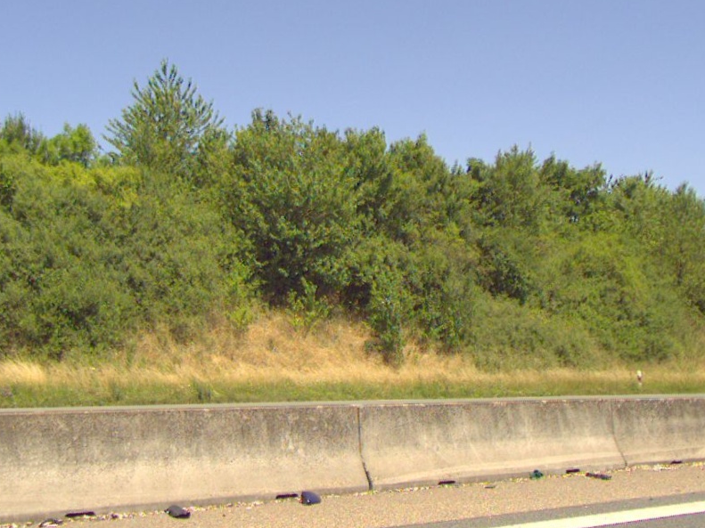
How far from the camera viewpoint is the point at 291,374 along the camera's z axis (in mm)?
29094

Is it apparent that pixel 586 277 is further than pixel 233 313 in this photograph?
Yes

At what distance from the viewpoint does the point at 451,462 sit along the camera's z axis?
30.4 feet

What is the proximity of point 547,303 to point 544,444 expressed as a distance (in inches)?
1511

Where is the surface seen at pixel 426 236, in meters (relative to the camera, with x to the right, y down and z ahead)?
(3.49, -1.28, 44.67)

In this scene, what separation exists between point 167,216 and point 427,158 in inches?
623

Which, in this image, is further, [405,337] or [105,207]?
[405,337]

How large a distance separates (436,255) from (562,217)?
2033 cm

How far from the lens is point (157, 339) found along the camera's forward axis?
101ft

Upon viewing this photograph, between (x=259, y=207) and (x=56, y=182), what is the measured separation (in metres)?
10.1

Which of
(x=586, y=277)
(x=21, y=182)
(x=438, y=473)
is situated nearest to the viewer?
(x=438, y=473)

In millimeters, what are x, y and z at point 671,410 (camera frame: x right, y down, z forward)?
(4089, 1868, 12096)

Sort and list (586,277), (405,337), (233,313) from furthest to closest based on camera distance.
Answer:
(586,277)
(405,337)
(233,313)

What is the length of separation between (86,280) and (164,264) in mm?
4307

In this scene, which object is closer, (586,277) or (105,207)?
(105,207)

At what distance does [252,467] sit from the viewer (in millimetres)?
7771

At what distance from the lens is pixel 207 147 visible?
142 feet

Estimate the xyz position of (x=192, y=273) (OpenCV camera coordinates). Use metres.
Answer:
(-6.13, 0.33, 32.99)

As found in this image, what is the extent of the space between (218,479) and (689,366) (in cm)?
4387

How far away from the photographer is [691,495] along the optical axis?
8.57 m

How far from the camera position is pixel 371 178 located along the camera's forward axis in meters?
42.4

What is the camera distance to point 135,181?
34802mm

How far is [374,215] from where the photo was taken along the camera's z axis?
4332 centimetres
